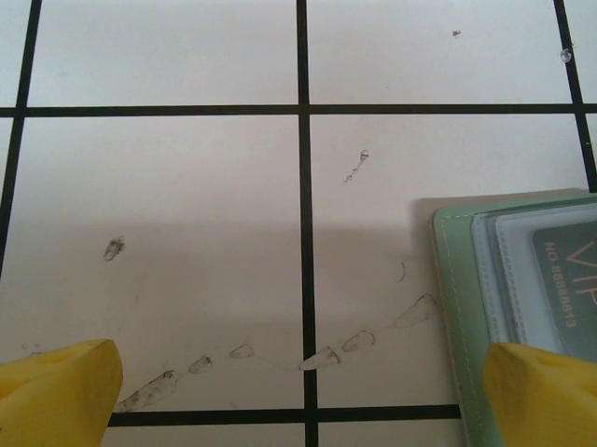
For the point at (418, 119) and the point at (106, 386), which is farther from the camera?
=> The point at (418, 119)
Could you estimate how far the point at (328, 293) is from the camera?
=> 117mm
Give the depth of the point at (304, 113) relative to the camera.
=> 130mm
